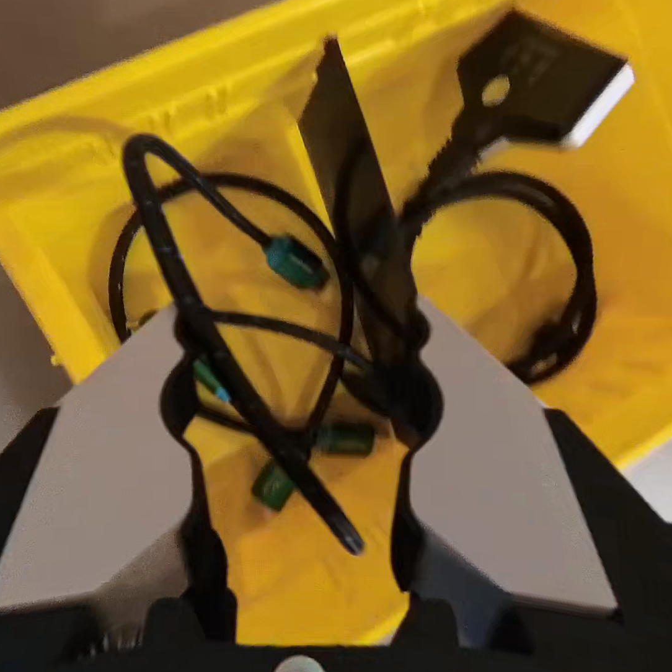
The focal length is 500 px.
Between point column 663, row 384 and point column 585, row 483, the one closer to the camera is point column 585, row 483.
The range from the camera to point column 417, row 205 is 269 millimetres.
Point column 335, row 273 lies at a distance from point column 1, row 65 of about 187 millimetres.
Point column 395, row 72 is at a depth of 262 millimetres.
